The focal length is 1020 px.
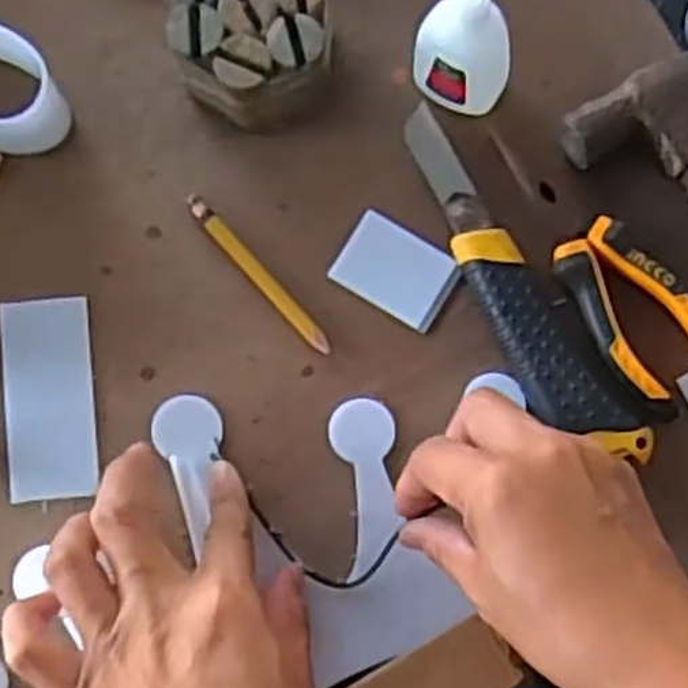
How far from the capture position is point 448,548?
1.379 feet

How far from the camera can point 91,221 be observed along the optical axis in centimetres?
50.4

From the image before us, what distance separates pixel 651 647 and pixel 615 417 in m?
0.139

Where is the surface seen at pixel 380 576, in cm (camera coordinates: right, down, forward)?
(1.7, 10.6, 45.8)

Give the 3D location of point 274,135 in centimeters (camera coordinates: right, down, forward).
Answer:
(-3.2, -9.9, 50.5)

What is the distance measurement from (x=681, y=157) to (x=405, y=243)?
13.7cm

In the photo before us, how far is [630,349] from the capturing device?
465 millimetres

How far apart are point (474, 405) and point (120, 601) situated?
0.158m

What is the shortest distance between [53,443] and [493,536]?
0.725 ft

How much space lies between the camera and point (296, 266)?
494mm

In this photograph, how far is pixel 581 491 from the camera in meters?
0.367

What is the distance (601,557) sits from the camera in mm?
356

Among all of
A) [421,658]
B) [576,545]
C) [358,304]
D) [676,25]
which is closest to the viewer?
[576,545]

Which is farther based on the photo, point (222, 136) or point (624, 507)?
point (222, 136)

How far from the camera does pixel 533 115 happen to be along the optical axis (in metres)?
0.499

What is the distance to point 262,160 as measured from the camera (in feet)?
1.655

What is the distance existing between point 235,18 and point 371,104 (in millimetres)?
76

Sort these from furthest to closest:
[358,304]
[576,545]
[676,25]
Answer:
[676,25], [358,304], [576,545]

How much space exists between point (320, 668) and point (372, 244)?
20.0cm

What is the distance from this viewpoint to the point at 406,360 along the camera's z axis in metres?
0.484

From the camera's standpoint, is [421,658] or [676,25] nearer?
[421,658]

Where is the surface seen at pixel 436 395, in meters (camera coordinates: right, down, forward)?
(0.044, 0.024, 0.479)

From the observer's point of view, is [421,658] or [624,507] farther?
[421,658]
